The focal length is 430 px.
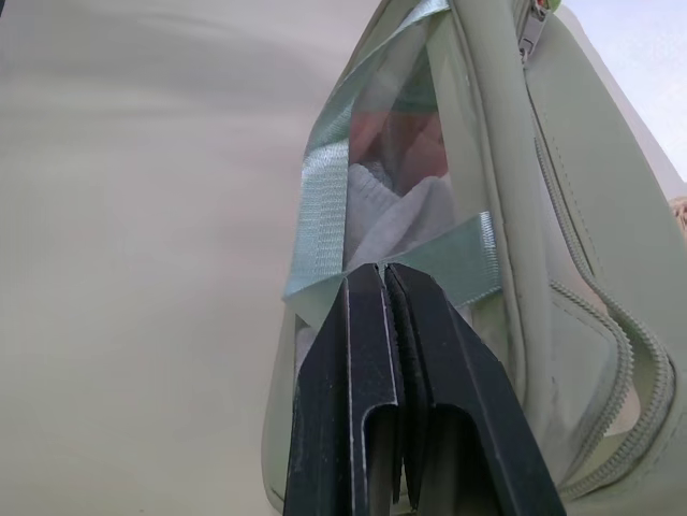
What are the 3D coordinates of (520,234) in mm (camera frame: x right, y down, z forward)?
(44, -6, 102)

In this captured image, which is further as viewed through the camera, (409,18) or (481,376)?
(409,18)

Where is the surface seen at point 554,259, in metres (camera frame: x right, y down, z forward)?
(0.054, 0.000, 0.106)

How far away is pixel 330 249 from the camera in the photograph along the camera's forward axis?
154mm

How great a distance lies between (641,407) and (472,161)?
2.74 inches

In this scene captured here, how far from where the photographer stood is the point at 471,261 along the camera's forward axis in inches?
4.03

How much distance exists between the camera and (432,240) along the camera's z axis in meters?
0.108

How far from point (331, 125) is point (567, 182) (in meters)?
0.085

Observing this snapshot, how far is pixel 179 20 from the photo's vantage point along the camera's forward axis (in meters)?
0.313

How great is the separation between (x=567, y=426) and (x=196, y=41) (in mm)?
331

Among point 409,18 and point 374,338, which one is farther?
point 409,18

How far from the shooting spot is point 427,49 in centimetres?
13.2

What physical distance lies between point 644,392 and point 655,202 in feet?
0.189

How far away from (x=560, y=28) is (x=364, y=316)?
139 mm

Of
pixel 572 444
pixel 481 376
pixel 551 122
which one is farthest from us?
pixel 551 122

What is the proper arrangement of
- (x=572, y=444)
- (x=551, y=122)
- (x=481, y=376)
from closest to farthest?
1. (x=481, y=376)
2. (x=572, y=444)
3. (x=551, y=122)

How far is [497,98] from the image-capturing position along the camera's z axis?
117 mm

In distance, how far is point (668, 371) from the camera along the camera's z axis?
9.1cm

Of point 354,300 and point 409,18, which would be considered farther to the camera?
point 409,18

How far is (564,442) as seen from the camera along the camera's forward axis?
0.090 metres

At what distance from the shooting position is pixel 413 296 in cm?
7.6

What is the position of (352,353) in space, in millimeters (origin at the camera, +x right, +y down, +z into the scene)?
(2, 14, 64)
